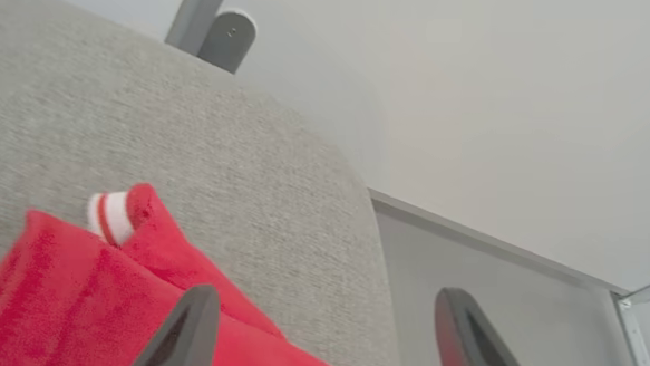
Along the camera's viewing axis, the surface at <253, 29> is 53.7 cm out.
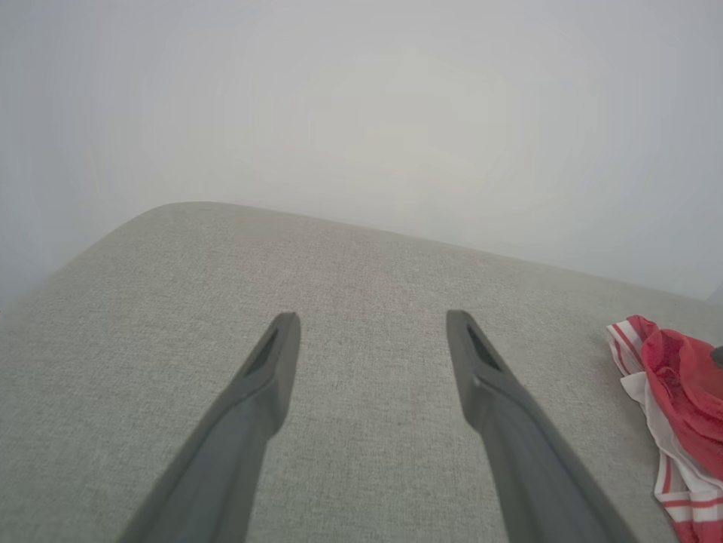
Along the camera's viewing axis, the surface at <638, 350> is 31.1 cm out.
